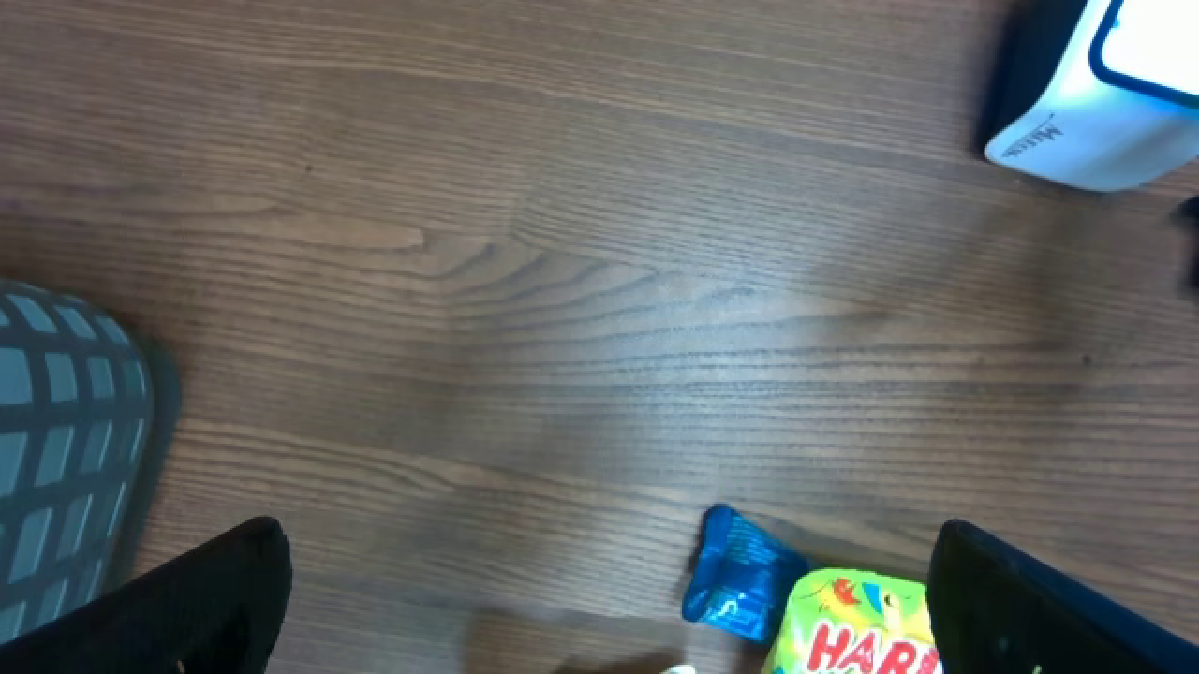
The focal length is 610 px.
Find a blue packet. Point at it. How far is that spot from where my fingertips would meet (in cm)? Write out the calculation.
Where the fingertips would meet: at (595, 554), depth ≈ 9.5 cm
Blue packet: at (752, 570), depth ≈ 31.2 cm
Ahead = object depth - fingertip depth = 31.2 - 9.5 = 21.7 cm
Right of the fingertips ≈ 7.9 cm
Down from the fingertips ≈ 8.5 cm
Distance = sqrt(ahead^2 + right^2 + down^2) = sqrt(21.7^2 + 7.9^2 + 8.5^2) = 24.6 cm
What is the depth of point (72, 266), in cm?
33.1
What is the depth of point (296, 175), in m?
0.339
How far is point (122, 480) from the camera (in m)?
0.278
